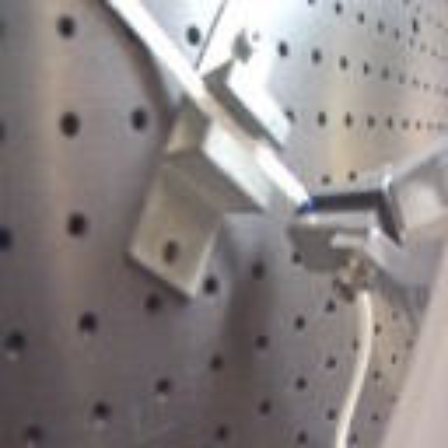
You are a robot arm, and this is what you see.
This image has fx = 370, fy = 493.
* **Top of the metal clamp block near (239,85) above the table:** 2.9 cm.
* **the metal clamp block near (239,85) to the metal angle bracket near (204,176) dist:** 2.5 cm.
